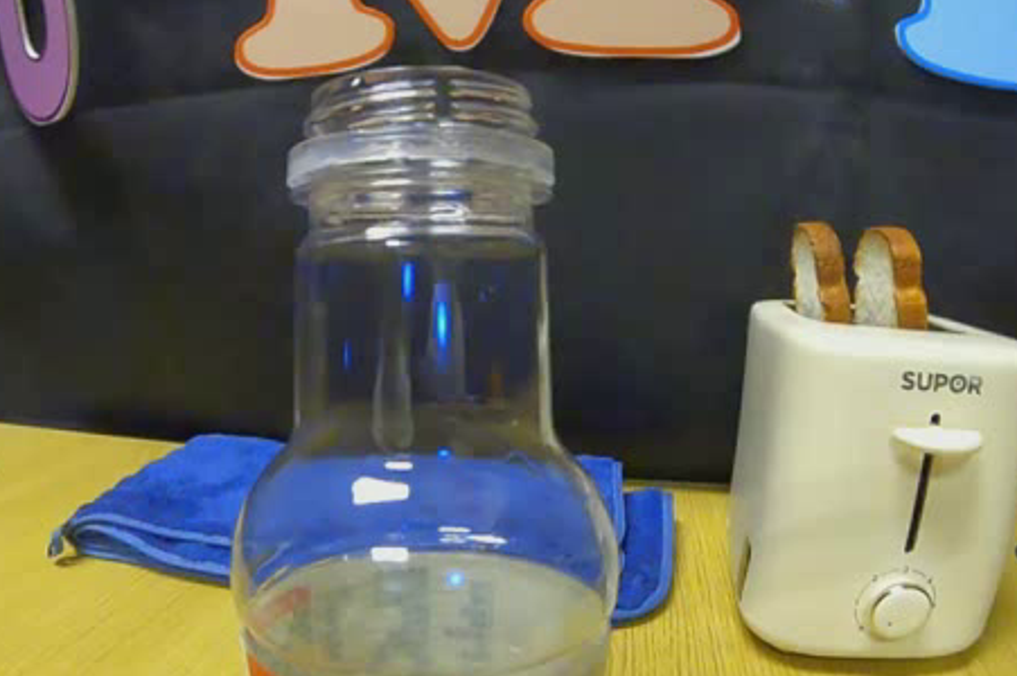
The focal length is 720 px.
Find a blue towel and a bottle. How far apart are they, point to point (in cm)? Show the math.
Blue towel: at (161, 519), depth ≈ 41.9 cm
Bottle: at (422, 580), depth ≈ 8.9 cm
Difference in the image plane ≈ 18.0 cm
Depth difference = 41.9 - 8.9 = 33.0 cm
Straight-line distance = √(difference in the image plane² + depth difference²) = √(18.0² + 33.0²) = 37.6 cm
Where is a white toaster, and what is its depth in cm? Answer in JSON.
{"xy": [882, 411], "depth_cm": 24.1}
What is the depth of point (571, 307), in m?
0.490
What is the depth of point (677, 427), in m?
0.501
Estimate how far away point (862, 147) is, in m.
0.393
